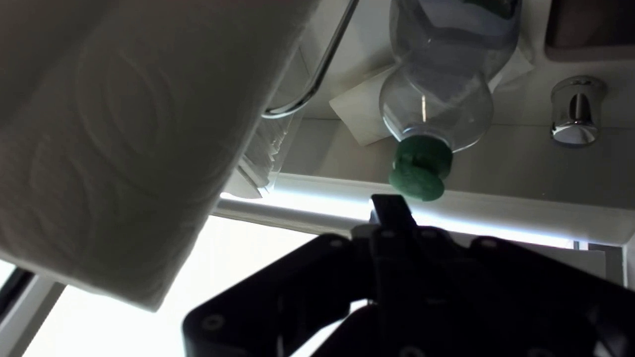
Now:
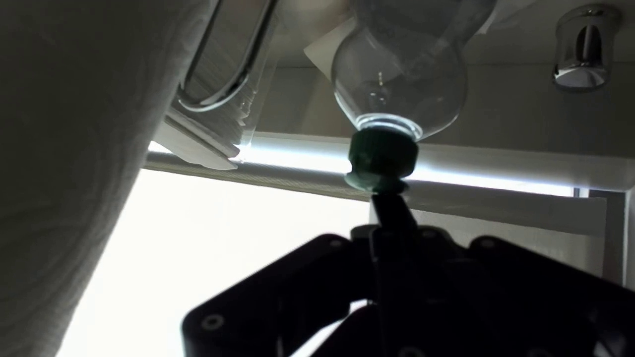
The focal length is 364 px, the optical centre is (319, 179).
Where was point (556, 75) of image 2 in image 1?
[554, 131]
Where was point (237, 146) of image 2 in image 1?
[267, 177]
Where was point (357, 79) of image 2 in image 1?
[401, 100]
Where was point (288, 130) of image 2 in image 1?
[308, 172]
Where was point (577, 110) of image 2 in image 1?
[573, 166]
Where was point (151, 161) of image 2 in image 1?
hidden
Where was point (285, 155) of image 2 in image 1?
[301, 198]
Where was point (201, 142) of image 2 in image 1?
[237, 168]
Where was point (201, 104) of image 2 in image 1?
[271, 112]
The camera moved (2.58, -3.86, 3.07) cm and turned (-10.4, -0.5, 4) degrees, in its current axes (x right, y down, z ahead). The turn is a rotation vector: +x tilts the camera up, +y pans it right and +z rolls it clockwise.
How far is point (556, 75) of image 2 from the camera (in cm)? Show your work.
In image 1: (554, 131)
Lens distortion: small
Without the rotation = (554, 131) rotated by (10.4, 0.5, -4) degrees = (563, 43)
Parallax in y = 43 − 75 = -32 px
Pixels from centre = 43 − 179 = -136 px
Depth = (focal length × move down − pixels from centre × move ahead) / parallax = (364 × (-3.86) − (-136) × 3.07) / (-32) = (-1405.04 − (-417.52)) / (-32) = -987.52 / (-32) = 30.9 cm
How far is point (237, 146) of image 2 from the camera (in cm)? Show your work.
In image 1: (267, 177)
Lens distortion: small
Without the rotation = (267, 177) rotated by (10.4, 0.5, -4) degrees = (267, 114)
Parallax in y = 114 − 146 = -32 px
Pixels from centre = 114 − 179 = -65 px
Depth = (focal length × move down − pixels from centre × move ahead) / parallax = (364 × (-3.86) − (-65) × 3.07) / (-32) = (-1405.04 − (-199.55)) / (-32) = -1205.49 / (-32) = 37.7 cm
